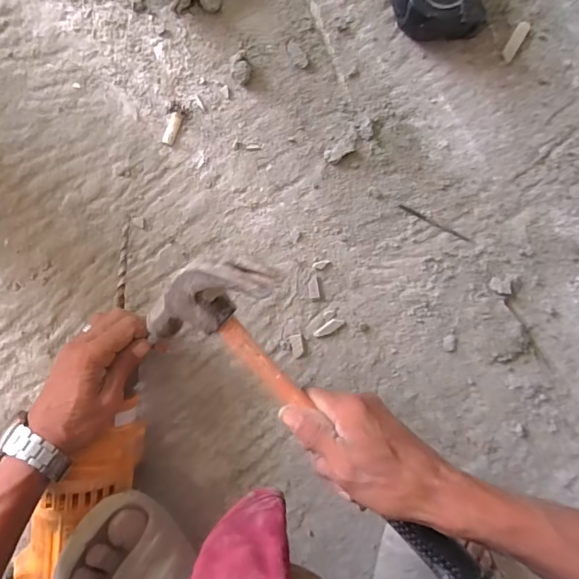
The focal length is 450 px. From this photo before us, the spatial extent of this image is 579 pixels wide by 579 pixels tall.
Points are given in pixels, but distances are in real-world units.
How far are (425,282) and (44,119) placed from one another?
41.1 centimetres

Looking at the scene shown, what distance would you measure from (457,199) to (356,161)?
0.111 meters

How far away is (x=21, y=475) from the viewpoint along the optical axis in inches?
12.49

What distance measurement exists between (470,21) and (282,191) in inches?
9.31

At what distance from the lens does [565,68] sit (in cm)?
47.0

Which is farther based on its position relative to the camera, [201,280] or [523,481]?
[523,481]

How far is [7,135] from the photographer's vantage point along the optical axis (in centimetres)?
41.4

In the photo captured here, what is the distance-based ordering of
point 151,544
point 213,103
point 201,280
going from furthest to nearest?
point 213,103 > point 151,544 > point 201,280

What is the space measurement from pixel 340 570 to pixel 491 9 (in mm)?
592

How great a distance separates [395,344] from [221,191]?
0.770 feet

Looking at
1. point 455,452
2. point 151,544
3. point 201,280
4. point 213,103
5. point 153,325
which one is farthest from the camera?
point 455,452

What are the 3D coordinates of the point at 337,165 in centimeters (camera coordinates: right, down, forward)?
(4.8, -12.5, 44.9)

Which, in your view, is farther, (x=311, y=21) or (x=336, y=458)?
(x=311, y=21)

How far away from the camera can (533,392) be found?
48.7 centimetres

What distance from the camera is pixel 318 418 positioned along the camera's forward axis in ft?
1.039

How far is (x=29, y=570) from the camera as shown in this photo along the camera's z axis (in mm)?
380

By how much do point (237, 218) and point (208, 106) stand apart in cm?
11.3

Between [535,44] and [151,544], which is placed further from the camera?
[535,44]

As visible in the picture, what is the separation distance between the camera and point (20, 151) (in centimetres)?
41.7

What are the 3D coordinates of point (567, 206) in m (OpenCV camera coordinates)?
(0.287, -0.087, 0.480)

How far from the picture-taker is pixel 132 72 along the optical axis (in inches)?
16.61

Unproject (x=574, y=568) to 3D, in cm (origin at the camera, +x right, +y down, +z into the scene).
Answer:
(15.9, 15.5, 27.0)

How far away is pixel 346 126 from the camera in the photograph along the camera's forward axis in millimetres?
446
